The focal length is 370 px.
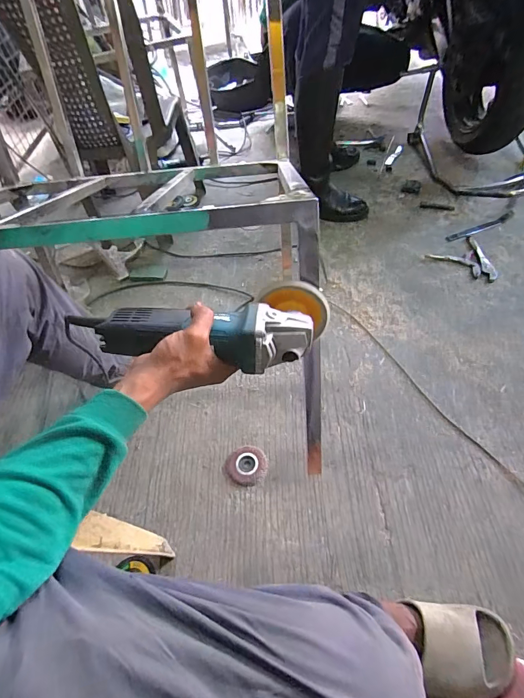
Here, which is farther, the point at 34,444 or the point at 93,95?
the point at 93,95

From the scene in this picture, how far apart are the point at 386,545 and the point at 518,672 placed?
256 mm

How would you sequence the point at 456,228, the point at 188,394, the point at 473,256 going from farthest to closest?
the point at 456,228
the point at 473,256
the point at 188,394

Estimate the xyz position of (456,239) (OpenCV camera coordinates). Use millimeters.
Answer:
(696, -392, 1337)

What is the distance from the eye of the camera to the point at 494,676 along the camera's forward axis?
1.895ft

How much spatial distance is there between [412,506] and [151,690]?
2.310ft

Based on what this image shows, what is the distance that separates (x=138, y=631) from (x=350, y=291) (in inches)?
42.74

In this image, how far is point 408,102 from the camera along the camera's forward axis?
2.122 metres

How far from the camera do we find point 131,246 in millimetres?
1379

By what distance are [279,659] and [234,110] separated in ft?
7.945

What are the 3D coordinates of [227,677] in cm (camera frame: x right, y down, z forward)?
(-2.0, 19.4, 22.0)

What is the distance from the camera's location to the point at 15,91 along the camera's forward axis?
5.732 ft

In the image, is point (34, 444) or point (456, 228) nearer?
point (34, 444)

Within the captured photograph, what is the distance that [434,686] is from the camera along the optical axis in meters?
0.591

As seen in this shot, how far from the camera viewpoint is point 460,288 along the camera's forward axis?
1.186 metres

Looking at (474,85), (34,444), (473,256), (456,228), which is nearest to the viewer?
(34,444)

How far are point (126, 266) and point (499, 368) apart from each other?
1211 mm

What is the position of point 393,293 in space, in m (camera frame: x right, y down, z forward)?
(0.418, -0.178, 1.188)

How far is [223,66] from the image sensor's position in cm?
221.3

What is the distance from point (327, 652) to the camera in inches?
9.01

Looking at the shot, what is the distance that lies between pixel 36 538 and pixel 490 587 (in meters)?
0.784

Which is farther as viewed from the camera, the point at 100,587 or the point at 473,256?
the point at 473,256

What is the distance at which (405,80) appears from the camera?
2120mm
